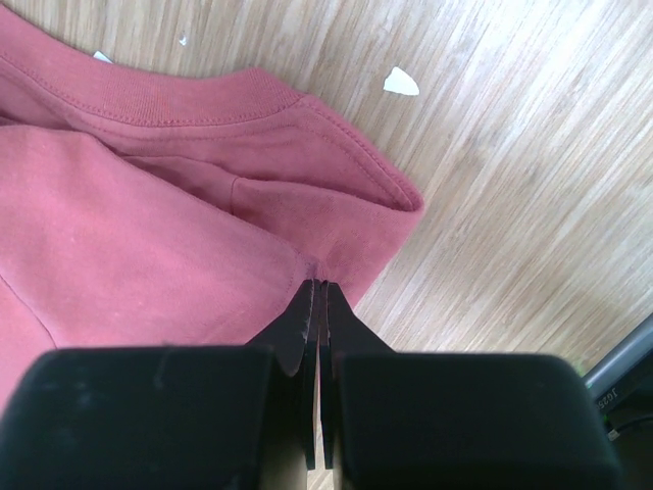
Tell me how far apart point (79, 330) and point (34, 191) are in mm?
94

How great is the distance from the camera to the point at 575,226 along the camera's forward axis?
0.17 metres

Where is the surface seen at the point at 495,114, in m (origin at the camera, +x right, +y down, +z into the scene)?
(0.066, -0.051, 0.157)

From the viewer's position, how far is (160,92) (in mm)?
166

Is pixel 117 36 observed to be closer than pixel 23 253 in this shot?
Yes

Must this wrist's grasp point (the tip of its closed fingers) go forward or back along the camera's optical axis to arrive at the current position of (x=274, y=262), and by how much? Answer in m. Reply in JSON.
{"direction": "forward", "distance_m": 0.032}

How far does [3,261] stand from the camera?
196 mm

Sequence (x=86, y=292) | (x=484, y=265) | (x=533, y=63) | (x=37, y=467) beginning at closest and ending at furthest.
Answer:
(x=37, y=467), (x=533, y=63), (x=484, y=265), (x=86, y=292)

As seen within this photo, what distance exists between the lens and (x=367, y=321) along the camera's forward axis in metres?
0.21

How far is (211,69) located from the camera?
0.16m

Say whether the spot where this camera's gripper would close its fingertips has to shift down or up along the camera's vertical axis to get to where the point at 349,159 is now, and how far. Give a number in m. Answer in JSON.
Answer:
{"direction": "up", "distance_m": 0.053}

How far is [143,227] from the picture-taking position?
0.18m

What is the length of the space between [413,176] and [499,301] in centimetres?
7.7

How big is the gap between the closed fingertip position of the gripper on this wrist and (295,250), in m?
0.04

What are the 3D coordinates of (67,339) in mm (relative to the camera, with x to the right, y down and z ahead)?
(-159, 58, 241)

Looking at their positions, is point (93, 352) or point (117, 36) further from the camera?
point (117, 36)

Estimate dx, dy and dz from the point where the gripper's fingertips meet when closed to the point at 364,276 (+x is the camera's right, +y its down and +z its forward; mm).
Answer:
(20, -3, 38)

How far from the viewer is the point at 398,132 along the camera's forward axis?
16.5cm

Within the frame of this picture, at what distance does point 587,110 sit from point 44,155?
22.4 centimetres

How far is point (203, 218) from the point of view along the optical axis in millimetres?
176

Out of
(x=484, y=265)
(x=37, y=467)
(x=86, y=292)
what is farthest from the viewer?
(x=86, y=292)

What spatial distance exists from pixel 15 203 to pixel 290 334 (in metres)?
0.16

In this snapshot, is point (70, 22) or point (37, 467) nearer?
point (37, 467)

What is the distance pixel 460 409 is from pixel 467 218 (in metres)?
0.16

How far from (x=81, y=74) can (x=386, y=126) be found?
13.1 centimetres

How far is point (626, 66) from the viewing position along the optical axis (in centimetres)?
14.3

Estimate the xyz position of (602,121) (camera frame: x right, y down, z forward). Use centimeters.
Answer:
(10.6, -4.7, 15.2)
